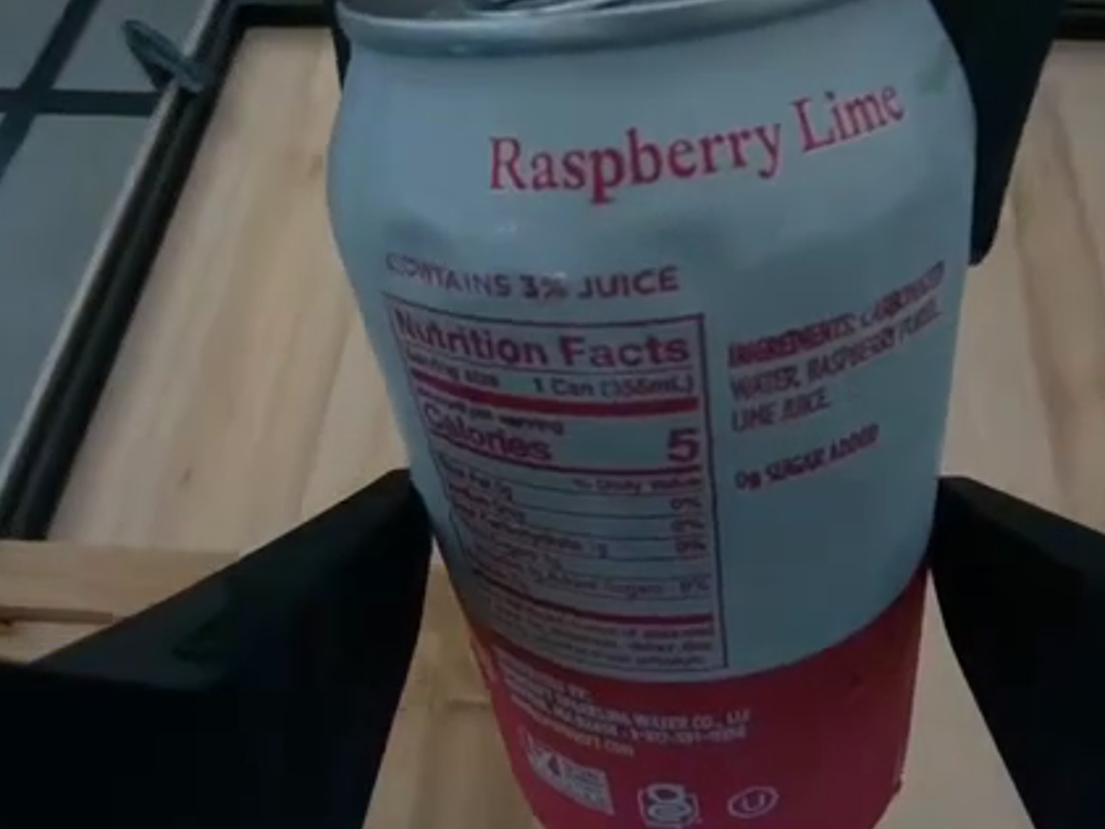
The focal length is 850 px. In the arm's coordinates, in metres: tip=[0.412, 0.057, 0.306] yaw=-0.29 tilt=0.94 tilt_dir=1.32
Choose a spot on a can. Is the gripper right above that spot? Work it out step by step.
Can: at (670, 342)
Going straight down, the gripper lands at: (700, 520)
Gap right in the picture ≈ -0.003 m
Gap up in the picture ≈ -0.007 m, after correcting for the viewing angle (in raw pixels, the point is above the landing spot)
Picture right, in the arm's axes = (cos(yaw), sin(yaw)) = (cos(-0.29), sin(-0.29)) = (0.958, -0.286)
Picture up, in the arm's axes = (-sin(yaw), cos(yaw)) = (0.286, 0.958)
Move = gap right × picture right + gap up × picture up = -0.003 × (0.958, -0.286) + (-0.007) × (0.286, 0.958) = (-0.005, -0.006) m
New position = tip + move = (0.412, 0.057) + (-0.005, -0.006) = (0.407, 0.051) m
Distance to move = √((-0.005)² + (-0.006)²) = 0.008 m
Lined up (within 0.02 m)? 0.008 < 0.02, so yes
